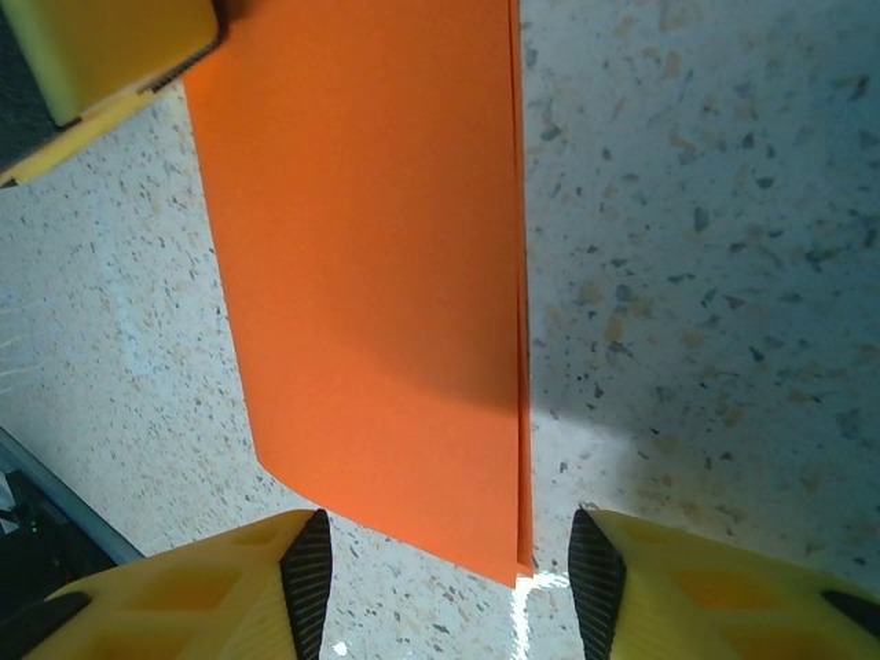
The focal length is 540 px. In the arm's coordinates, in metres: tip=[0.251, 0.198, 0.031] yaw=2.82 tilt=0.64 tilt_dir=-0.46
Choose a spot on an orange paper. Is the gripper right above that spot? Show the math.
Orange paper: at (355, 123)
Where the gripper would land: (519, 467)
Gap right in the picture ≈ -0.038 m
Gap up in the picture ≈ 0.066 m
Picture right, in the arm's axes = (cos(yaw), sin(yaw)) = (cos(2.82), sin(2.82)) = (-0.949, 0.316)
Picture up, in the arm's axes = (-sin(yaw), cos(yaw)) = (-0.316, -0.949)
Move = gap right × picture right + gap up × picture up = -0.038 × (-0.949, 0.316) + 0.066 × (-0.316, -0.949) = (0.015, -0.075) m
Target = tip + move = (0.251, 0.198) + (0.015, -0.075) = (0.266, 0.123) m
Length of the move = √(0.015² + (-0.075)²) = 0.076 m
Lined up (within 0.02 m)? 0.076 ≥ 0.02, so no
